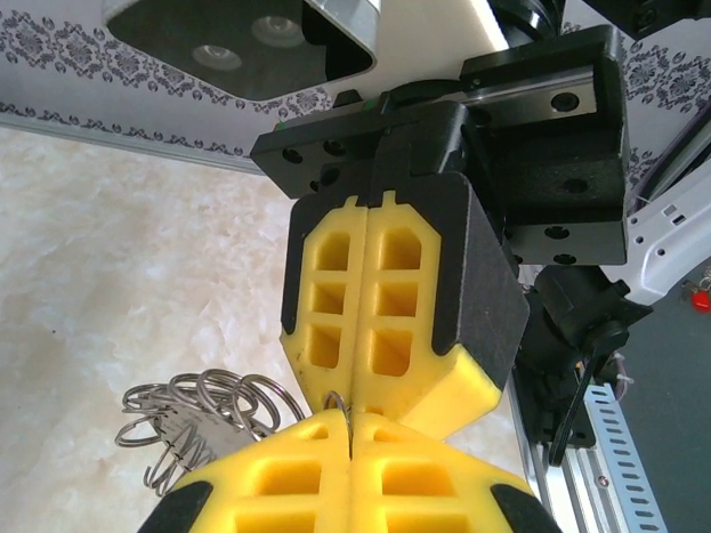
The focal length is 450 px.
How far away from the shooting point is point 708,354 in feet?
1.86

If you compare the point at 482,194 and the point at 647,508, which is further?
the point at 647,508

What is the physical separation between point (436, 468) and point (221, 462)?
0.03 m

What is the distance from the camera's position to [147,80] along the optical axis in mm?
602

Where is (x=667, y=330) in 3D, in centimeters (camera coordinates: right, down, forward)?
(40.2, 8.2, 57.8)

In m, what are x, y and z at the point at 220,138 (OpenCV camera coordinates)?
(-0.201, -0.190, 0.666)

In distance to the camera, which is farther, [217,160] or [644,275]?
[217,160]

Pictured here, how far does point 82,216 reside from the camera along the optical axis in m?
0.49

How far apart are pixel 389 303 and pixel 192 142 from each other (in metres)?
0.65

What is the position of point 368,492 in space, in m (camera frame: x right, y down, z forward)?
(0.002, 0.032, 0.062)

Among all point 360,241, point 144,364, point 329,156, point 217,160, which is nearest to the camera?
point 360,241

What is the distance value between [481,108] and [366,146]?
0.100ft

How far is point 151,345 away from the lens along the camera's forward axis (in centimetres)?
41.1

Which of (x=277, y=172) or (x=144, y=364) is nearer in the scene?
(x=277, y=172)

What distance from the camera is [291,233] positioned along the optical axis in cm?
12.4

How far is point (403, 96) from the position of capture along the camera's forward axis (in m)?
0.12

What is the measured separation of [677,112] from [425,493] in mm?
742

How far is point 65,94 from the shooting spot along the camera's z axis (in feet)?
2.03

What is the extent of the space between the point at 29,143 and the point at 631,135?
0.81 meters

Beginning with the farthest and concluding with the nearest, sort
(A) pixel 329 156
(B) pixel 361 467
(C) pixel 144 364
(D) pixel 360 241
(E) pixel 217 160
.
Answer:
(E) pixel 217 160
(C) pixel 144 364
(A) pixel 329 156
(D) pixel 360 241
(B) pixel 361 467

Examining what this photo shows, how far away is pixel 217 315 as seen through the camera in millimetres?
447

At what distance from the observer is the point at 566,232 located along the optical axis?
0.433 feet

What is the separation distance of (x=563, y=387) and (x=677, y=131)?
1.450 feet
